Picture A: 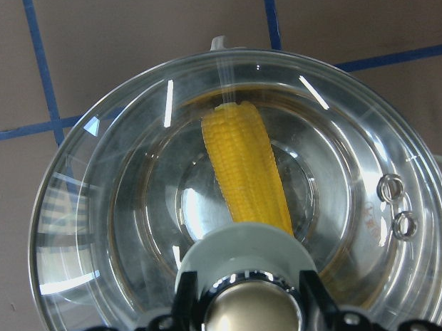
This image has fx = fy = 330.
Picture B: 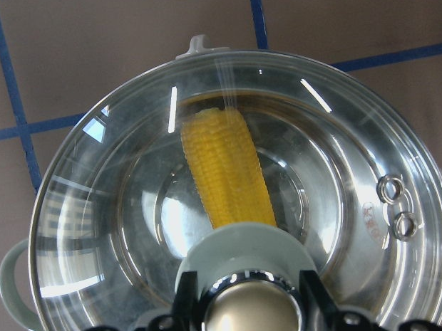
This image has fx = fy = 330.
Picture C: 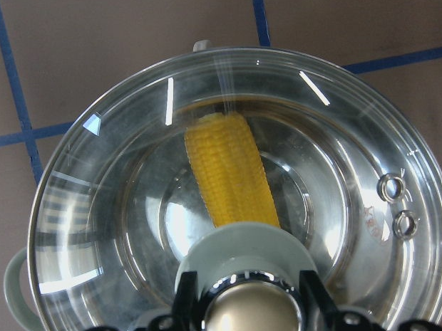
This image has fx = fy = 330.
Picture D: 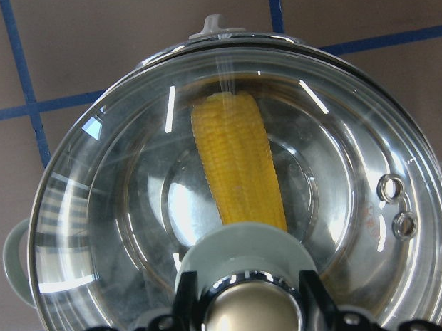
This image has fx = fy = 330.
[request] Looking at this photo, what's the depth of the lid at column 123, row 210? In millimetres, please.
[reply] 244 mm
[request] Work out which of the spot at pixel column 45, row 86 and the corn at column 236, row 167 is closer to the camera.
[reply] the corn at column 236, row 167
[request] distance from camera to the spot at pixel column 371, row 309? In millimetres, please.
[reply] 217 mm
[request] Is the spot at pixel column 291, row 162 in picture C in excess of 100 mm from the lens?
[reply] yes
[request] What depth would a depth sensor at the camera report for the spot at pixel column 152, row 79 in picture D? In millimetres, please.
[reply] 187 mm
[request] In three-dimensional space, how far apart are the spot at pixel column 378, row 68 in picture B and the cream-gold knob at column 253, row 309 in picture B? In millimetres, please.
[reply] 272 mm
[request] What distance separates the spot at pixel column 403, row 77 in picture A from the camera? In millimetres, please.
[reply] 330 mm
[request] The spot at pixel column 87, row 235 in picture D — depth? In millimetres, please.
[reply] 214 mm
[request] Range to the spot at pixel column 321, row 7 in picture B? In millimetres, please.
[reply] 304 mm
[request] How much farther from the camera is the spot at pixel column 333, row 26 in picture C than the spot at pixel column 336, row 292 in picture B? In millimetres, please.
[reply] 49 mm
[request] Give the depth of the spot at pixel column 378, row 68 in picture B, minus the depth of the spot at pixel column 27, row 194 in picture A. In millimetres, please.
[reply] -50 mm
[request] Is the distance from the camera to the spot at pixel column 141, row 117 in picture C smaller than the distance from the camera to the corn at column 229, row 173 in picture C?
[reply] yes
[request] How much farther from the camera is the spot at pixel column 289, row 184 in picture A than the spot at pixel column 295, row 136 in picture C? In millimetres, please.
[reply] 54 mm
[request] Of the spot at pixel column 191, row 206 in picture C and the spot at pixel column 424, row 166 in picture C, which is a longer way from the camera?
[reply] the spot at pixel column 191, row 206 in picture C
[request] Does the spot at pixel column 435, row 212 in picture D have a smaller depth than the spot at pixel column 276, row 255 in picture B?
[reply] no
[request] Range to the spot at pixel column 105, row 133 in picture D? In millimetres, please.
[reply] 193 mm
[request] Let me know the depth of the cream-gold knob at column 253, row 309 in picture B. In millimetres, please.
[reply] 132 mm
